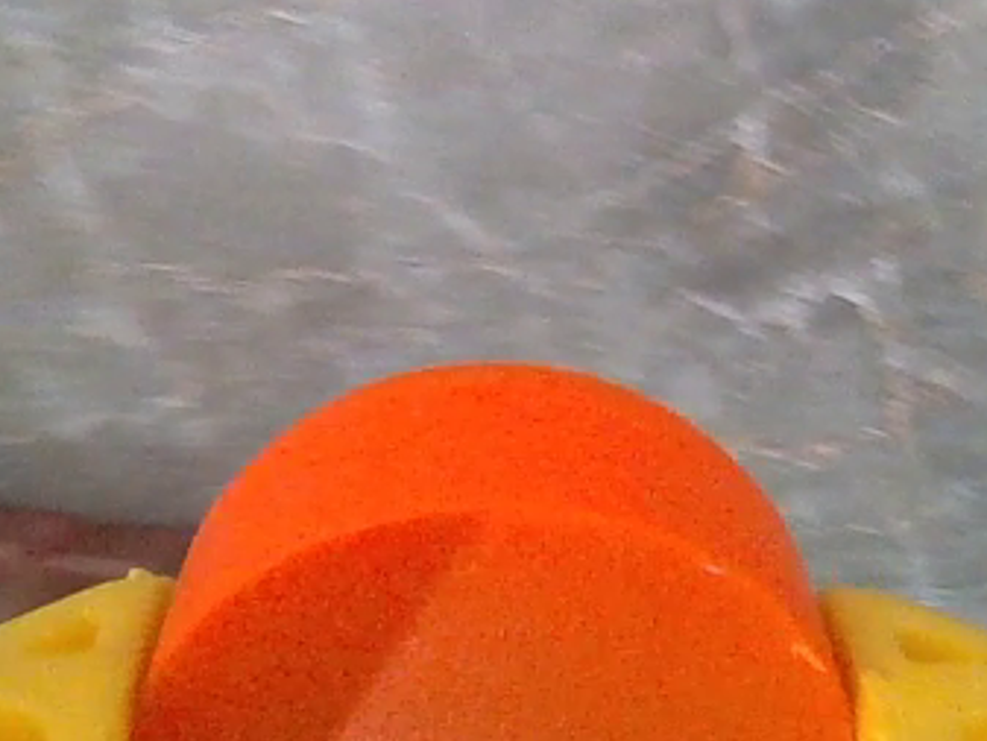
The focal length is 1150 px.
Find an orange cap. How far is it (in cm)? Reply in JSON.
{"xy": [493, 669], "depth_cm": 6.9}
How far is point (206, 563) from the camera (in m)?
0.074
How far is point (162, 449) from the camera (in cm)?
23.7
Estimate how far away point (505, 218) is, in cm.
20.9
